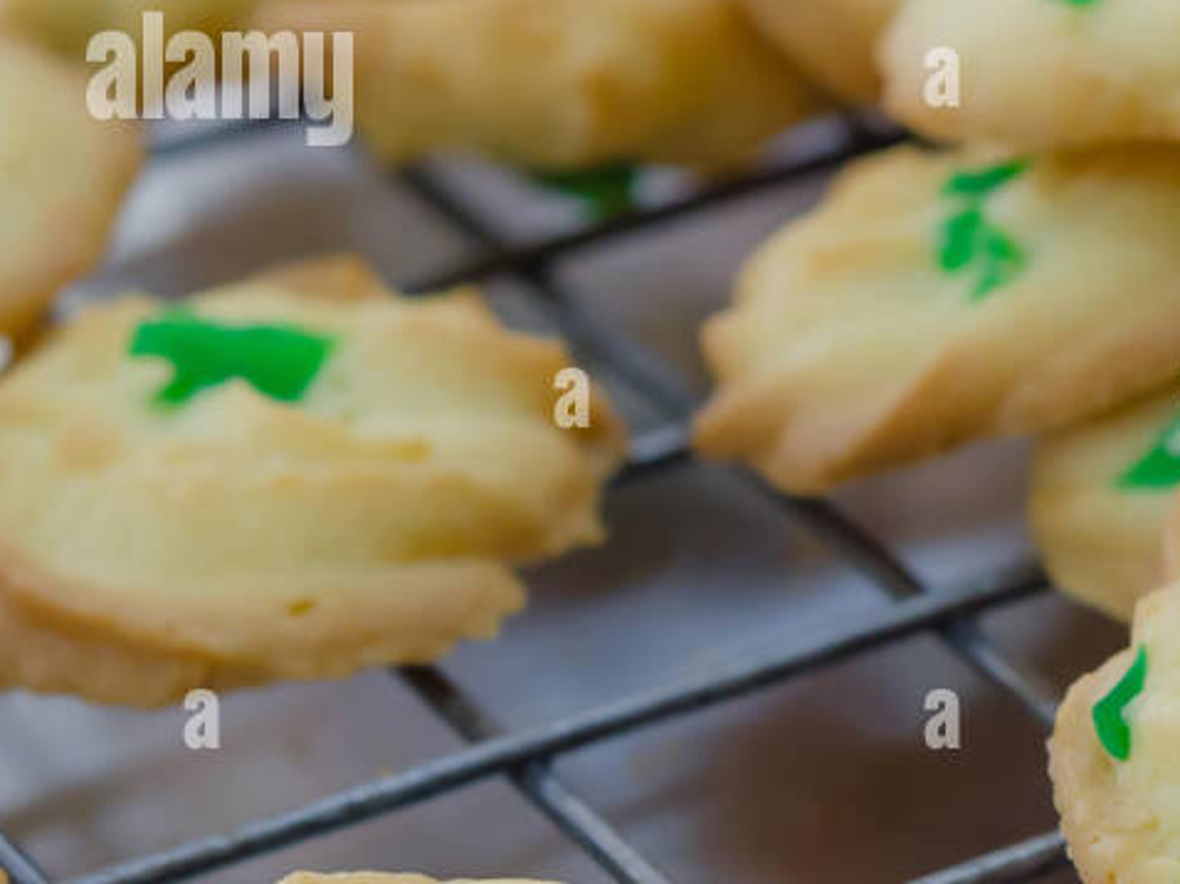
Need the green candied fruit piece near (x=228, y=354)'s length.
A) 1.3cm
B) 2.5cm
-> A
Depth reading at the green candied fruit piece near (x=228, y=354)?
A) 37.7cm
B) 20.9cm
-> A
